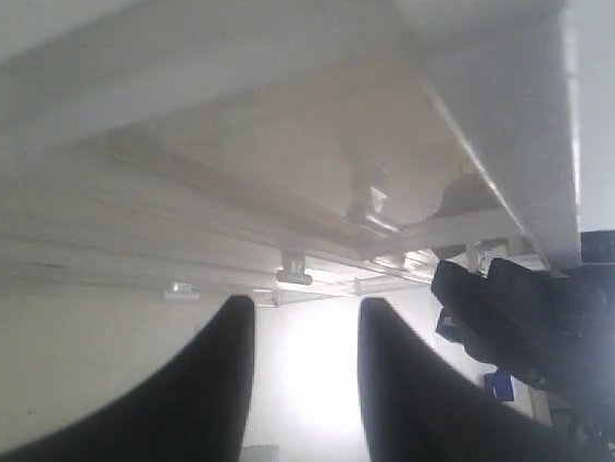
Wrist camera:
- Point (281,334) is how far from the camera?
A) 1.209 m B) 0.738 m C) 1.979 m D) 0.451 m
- D) 0.451 m
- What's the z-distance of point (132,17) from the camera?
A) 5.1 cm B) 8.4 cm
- B) 8.4 cm
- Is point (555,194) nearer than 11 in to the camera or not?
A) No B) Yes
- B) Yes
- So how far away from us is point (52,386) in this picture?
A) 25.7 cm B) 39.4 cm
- A) 25.7 cm
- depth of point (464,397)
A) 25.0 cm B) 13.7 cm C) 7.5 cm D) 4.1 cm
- C) 7.5 cm
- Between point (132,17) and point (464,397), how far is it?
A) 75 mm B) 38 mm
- A) 75 mm
